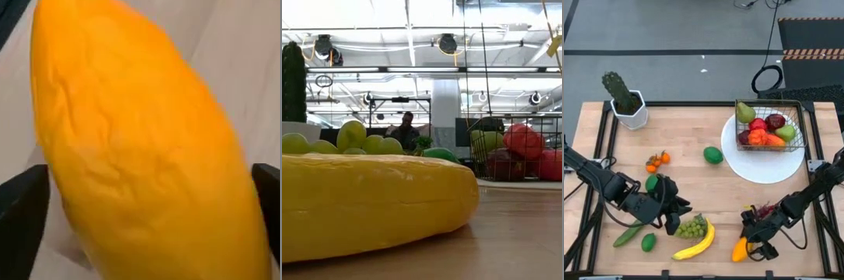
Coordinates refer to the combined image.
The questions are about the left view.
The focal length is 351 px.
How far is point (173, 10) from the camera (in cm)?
15.7
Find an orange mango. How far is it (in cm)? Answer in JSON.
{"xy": [140, 154], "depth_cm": 7.7}
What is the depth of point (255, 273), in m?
0.081
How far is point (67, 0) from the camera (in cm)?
10.4
